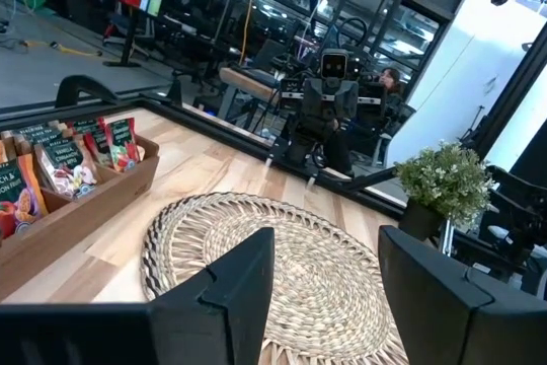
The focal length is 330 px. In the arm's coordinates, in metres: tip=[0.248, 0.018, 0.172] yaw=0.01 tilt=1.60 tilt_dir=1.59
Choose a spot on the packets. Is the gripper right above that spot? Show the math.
Packets: at (56, 161)
Going straight down, the gripper lands: below the image
Error right in the image: about -0.201 m
Error up in the image: about 0.187 m
Image right, in the arm's axes = (cos(yaw), sin(yaw)) = (cos(0.01), sin(0.01)) = (1.000, 0.010)
Image up, in the arm's axes = (-sin(yaw), cos(yaw)) = (-0.010, 1.000)
Move = error right * image right + error up * image up = -0.201 * (1.000, 0.010) + 0.187 * (-0.010, 1.000) = (-0.203, 0.185) m
Target = tip + move = (0.248, 0.018) + (-0.203, 0.185) = (0.045, 0.203) m
Length of the move = sqrt((-0.203)^2 + 0.185^2) = 0.275 m
Lined up (within 0.02 m)? 0.275 >= 0.02, so no
